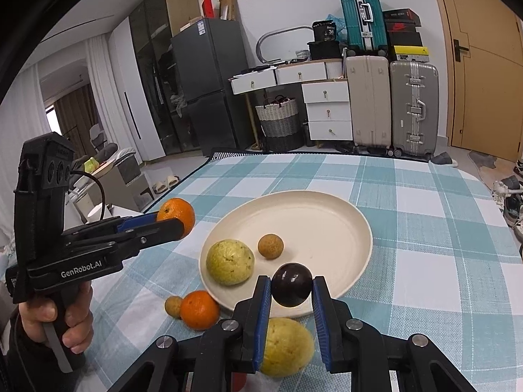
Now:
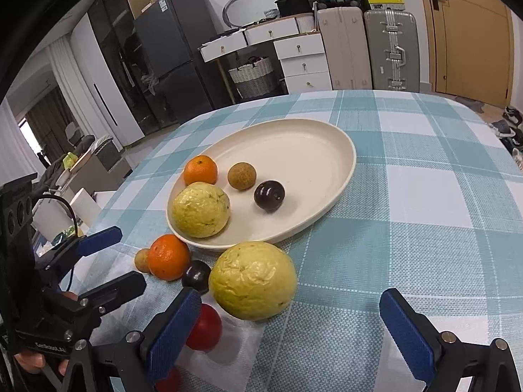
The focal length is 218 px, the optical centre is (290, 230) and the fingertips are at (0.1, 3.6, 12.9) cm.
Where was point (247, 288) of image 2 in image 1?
[279, 356]
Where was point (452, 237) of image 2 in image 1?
[441, 320]
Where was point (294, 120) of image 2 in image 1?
[320, 194]
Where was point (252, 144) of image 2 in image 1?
[280, 209]
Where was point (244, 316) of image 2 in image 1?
[271, 374]
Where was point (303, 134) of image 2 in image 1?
[327, 208]
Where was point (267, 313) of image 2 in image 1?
[289, 373]
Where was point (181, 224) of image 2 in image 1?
[214, 274]
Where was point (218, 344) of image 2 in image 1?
[242, 388]
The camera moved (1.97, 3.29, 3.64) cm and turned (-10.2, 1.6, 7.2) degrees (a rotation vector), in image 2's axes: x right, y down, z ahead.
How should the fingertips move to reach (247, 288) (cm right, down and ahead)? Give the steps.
Match in image 1: (279, 356)
Lens distortion: too large to triangulate
Estimated depth: about 10.8 cm
Right of the camera = (x - centre x) * depth / focal length = (247 - 290) * 10.8 / 218 = -2.1 cm
Down from the camera = (y - centre y) * depth / focal length = (288 - 230) * 10.8 / 218 = 2.9 cm
From the fingertips = (right, down, depth) - fingertips = (-2.1, 2.9, 10.8) - (0.1, 3.6, 12.9) = (-2.2, -0.7, -2.1) cm
Between the fingers? maybe
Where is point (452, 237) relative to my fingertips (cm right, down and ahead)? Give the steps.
Match in image 1: (441, 320)
Lens distortion: too large to triangulate
Estimated depth: about 13.9 cm
Right of the camera: about 12.9 cm
Down from the camera: about 0.6 cm
From the fingertips = (right, down, depth) - fingertips = (12.9, 0.6, 13.9) - (0.1, 3.6, 12.9) = (12.8, -3.0, 1.0) cm
Between the fingers? no
